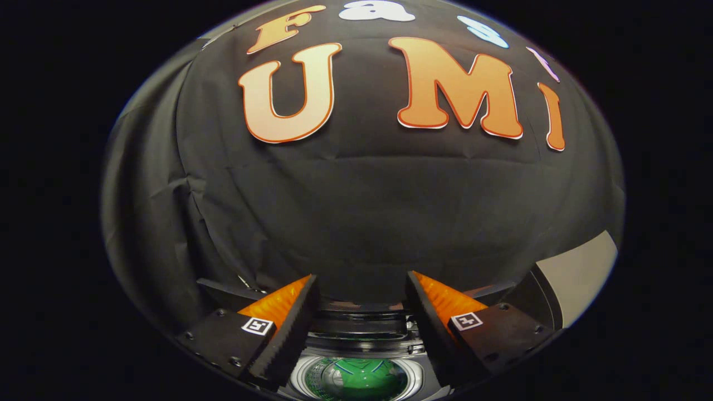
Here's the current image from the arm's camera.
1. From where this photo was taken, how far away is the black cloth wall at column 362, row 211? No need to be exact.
~49 centimetres
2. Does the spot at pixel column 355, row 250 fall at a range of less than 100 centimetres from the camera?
Yes
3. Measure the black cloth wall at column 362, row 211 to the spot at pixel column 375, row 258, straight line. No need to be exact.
~20 centimetres
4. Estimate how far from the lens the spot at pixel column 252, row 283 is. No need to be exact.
~63 centimetres
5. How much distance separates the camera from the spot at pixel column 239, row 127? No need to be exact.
~41 centimetres
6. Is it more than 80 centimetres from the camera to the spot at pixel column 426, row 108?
No
